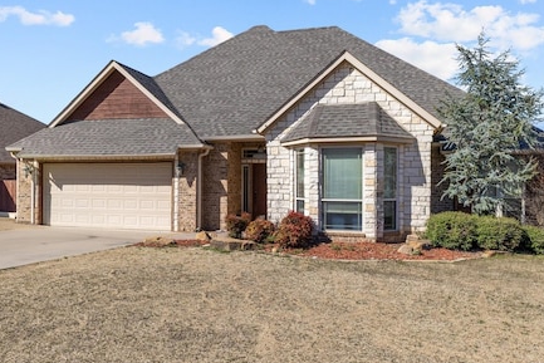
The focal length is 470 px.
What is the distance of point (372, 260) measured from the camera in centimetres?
1214

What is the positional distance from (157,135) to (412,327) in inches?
528

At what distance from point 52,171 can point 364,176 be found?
42.6 feet

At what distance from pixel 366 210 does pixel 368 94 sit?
401 cm

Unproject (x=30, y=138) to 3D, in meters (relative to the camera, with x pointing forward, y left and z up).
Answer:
(19.53, 10.44, 1.85)

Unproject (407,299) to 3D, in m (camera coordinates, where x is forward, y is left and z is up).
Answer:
(8.30, -2.34, -2.05)

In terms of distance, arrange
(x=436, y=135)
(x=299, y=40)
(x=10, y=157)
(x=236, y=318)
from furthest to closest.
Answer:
1. (x=10, y=157)
2. (x=299, y=40)
3. (x=436, y=135)
4. (x=236, y=318)

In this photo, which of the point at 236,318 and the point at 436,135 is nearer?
the point at 236,318

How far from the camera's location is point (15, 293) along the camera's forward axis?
7845 millimetres

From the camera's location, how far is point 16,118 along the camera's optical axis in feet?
107

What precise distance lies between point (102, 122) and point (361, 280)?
1410 cm

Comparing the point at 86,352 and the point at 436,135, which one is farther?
the point at 436,135

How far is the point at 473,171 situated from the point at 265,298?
31.1ft

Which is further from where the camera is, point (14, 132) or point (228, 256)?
point (14, 132)

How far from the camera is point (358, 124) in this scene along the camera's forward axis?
1420 cm

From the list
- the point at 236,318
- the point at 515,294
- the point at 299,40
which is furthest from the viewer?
the point at 299,40

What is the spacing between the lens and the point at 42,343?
18.3 feet

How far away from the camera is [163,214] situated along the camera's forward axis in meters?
17.8

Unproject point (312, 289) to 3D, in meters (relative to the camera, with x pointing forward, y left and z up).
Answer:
(8.87, -0.74, -2.04)

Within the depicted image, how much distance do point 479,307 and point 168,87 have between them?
56.1 feet

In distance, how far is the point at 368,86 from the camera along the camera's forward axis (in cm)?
1562

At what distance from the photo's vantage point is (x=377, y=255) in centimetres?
1266

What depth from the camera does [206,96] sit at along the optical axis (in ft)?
66.3
